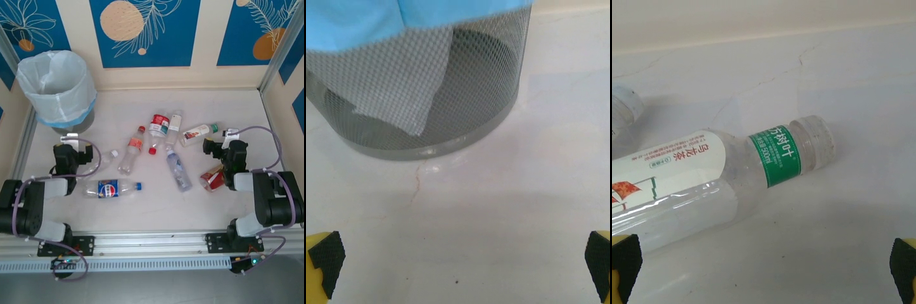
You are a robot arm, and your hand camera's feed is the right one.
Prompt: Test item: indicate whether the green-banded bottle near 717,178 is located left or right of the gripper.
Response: left

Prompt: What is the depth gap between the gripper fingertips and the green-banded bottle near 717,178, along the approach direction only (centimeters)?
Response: 6.1

